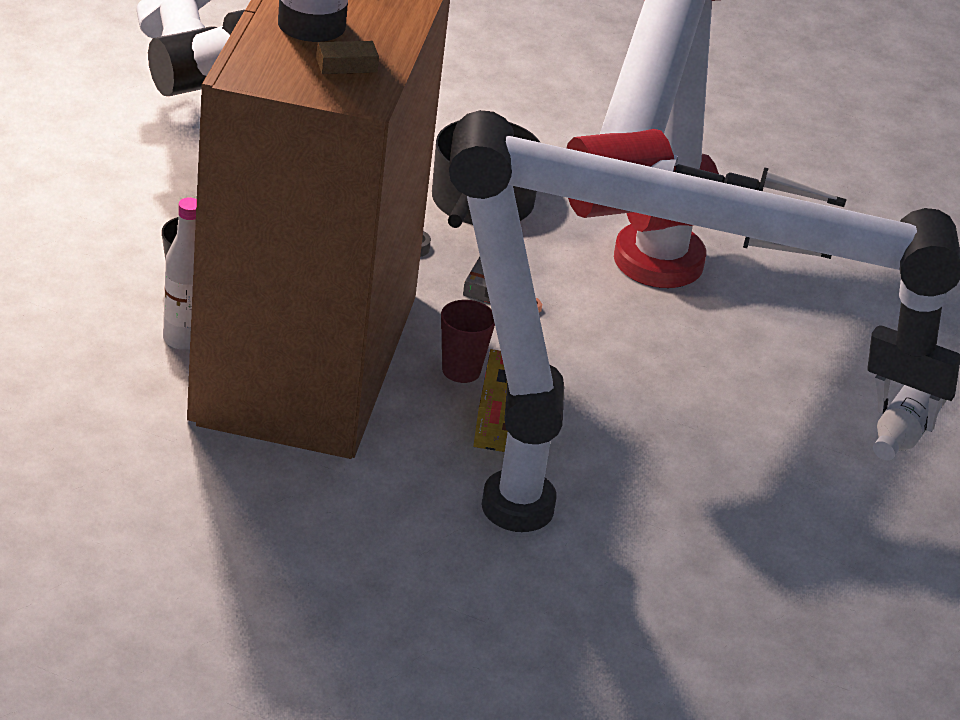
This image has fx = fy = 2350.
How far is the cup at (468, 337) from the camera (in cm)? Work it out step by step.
Actual size ≈ 11.7 cm
Endpoints: (468, 300), (468, 382)
Size in pixels = 382 - 300 = 82 px
Distance = focal length · actual size / size in pixels = 2350 · 11.7 / 82 = 335.3 cm
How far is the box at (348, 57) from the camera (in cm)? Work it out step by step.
Actual size ≈ 7.8 cm
Endpoints: (316, 57), (378, 57)
Size in pixels = 378 - 316 = 62 px
Distance = focal length · actual size / size in pixels = 2350 · 7.8 / 62 = 295.6 cm
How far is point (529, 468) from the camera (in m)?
3.08
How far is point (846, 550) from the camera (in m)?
3.17
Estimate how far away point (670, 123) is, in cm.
348.4
